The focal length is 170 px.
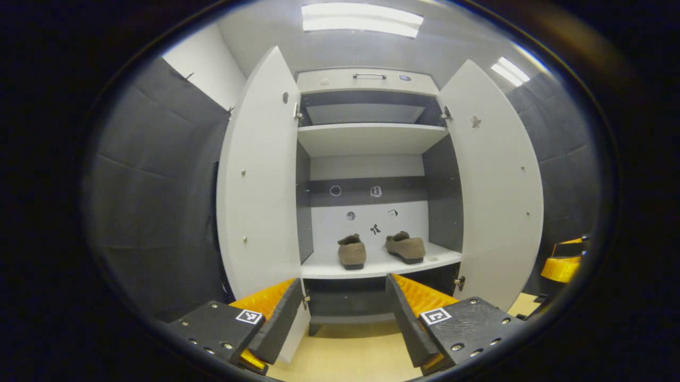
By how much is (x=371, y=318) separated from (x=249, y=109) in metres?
0.638

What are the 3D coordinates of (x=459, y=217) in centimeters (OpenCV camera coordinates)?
(36.5, 8.6, 42.4)

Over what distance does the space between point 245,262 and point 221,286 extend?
1.022 metres

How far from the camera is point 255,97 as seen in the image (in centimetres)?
21.3

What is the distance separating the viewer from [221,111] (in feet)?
3.193

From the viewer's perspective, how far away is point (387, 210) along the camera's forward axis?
2.254ft

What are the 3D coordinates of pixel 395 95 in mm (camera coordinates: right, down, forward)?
(204, -411, 506)

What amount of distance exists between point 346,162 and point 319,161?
11.7cm

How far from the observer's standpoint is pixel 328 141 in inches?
22.48

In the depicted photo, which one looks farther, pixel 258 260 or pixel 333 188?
pixel 333 188

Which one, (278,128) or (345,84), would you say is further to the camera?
(345,84)

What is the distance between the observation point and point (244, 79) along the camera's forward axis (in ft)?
5.552

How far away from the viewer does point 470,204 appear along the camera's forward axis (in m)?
0.354

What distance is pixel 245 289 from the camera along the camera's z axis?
0.162 m

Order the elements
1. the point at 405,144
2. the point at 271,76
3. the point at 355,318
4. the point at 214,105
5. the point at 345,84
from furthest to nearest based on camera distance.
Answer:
the point at 214,105, the point at 405,144, the point at 345,84, the point at 355,318, the point at 271,76

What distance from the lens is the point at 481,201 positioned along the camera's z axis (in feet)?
0.997

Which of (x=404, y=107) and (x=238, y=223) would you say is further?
(x=404, y=107)

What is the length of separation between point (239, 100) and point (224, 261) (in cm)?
25.0

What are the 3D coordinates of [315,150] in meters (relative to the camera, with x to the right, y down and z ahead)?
(-0.097, -0.193, 0.652)

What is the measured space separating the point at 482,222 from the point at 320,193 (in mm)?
589

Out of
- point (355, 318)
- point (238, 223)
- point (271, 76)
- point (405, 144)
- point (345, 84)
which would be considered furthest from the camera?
point (405, 144)

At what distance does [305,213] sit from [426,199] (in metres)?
0.518

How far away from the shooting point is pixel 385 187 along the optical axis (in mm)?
700
